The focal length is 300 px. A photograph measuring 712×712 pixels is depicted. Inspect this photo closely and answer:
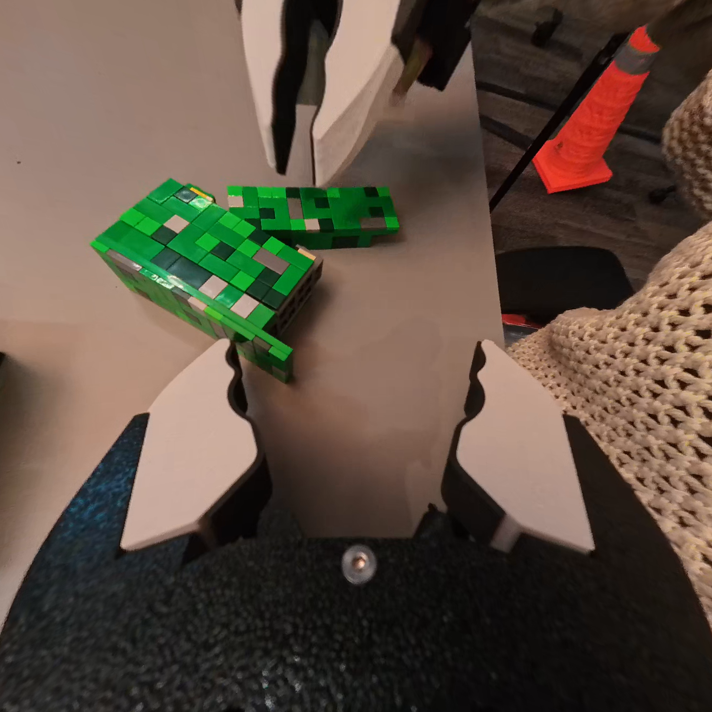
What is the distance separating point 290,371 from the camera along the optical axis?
0.145m

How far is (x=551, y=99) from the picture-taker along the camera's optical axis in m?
1.712

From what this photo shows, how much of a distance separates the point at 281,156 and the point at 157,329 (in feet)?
0.347

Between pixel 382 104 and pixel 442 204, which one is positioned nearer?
pixel 382 104

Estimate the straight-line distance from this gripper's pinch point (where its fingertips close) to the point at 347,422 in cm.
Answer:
4.4

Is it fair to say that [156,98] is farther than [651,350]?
Yes

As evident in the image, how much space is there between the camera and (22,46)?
198mm

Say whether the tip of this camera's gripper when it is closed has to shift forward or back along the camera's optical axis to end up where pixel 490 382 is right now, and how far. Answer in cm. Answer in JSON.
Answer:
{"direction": "back", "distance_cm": 4.8}

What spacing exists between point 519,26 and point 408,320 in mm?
2985

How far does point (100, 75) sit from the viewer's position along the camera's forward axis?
20.1 centimetres

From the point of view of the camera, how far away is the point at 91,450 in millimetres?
127

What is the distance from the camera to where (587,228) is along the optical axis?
1379 mm

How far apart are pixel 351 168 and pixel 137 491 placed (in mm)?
226

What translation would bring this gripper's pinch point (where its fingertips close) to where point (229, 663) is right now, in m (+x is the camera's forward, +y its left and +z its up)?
(-0.104, 0.017, -0.050)

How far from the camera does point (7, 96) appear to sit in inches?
7.17

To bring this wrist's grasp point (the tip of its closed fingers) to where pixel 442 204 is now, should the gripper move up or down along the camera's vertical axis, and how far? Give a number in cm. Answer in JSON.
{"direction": "up", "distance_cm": 10.1}

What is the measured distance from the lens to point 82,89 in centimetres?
19.4

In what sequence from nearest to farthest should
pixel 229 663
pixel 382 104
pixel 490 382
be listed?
pixel 229 663 < pixel 490 382 < pixel 382 104

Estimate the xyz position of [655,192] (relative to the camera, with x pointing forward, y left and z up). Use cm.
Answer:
(150.6, -150.8, 82.6)

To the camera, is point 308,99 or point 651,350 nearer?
point 651,350

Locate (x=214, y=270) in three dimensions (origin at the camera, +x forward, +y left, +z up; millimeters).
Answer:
(131, 62, 38)

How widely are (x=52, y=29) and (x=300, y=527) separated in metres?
0.363

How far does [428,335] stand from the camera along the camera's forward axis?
17.8 centimetres

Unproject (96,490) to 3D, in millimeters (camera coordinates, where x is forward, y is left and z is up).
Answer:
(64, 56, -29)

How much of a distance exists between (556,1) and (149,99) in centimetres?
26.6

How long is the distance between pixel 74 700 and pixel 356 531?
110 mm

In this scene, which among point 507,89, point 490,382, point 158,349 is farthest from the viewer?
point 507,89
